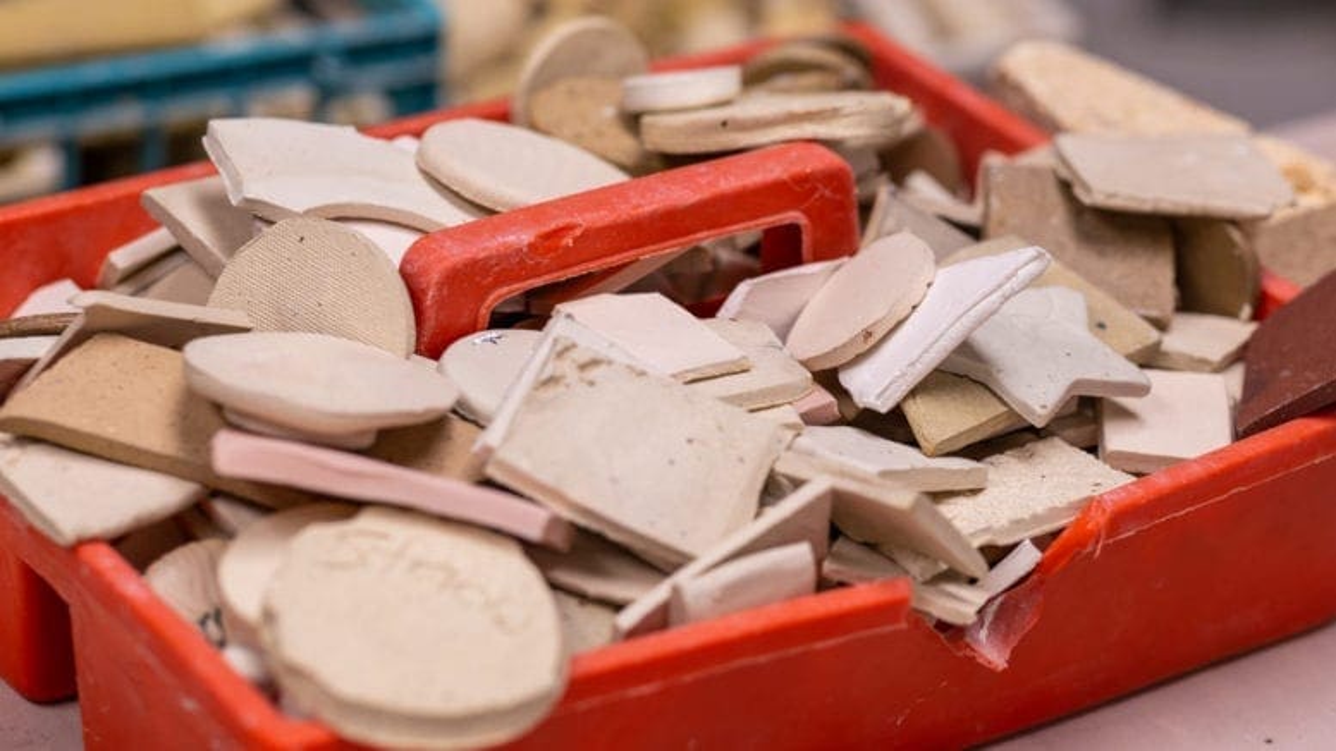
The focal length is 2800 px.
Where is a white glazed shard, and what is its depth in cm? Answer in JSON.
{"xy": [325, 176], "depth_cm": 78.9}
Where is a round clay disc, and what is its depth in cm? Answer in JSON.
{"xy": [781, 122], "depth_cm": 83.2}
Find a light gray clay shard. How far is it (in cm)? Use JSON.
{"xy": [637, 456], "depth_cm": 70.4}
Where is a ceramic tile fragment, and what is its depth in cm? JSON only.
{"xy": [382, 485], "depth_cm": 67.6}
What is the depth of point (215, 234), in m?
0.794
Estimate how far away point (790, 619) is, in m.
0.684
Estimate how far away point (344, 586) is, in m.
0.659
